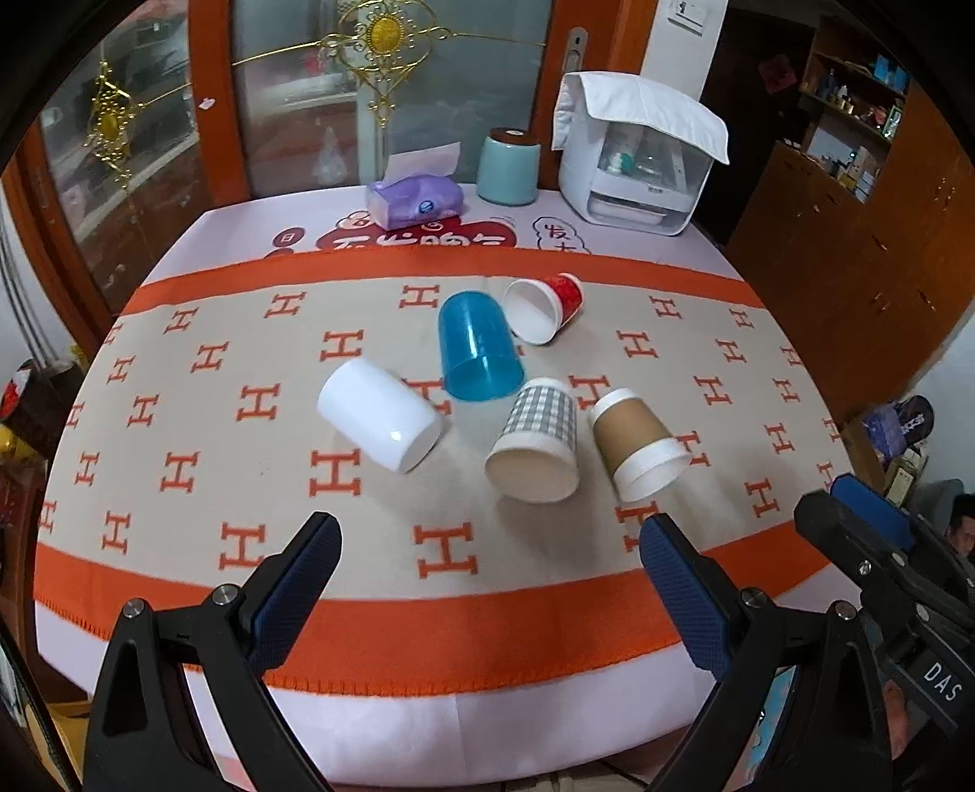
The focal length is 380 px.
Give me a length estimate for the blue plastic cup seen at x=477, y=345. Report lengths in millimeters. Answer in a sentence.
The maximum extent of the blue plastic cup seen at x=477, y=345 is roughly 111 mm.
How far is the white cup seen at x=378, y=423 from where the picture was taken? Report lengths in millimeters. Answer in a sentence.
Relative to the camera, the white cup seen at x=378, y=423 sits at a depth of 277 mm.
is the blue plastic cup seen at x=477, y=345 over 90 mm wide
(yes/no)
No.
Judging by the image, how wide do you think the grey checked paper cup seen at x=536, y=441 is? Report lengths in millimeters. Answer in a sentence.
The width across the grey checked paper cup seen at x=536, y=441 works out to 62 mm.
Longest visible extent of the grey checked paper cup seen at x=536, y=441? Report lengths in millimeters. Answer in a sentence.
The physical length of the grey checked paper cup seen at x=536, y=441 comes to roughly 104 mm.
I'm wondering how far the white cup seen at x=378, y=423 is from the white cloth-covered appliance seen at x=634, y=159. Report lengths in millimeters. Answer in a sentence.
The real-world distance between the white cloth-covered appliance and the white cup seen at x=378, y=423 is approximately 602 mm.
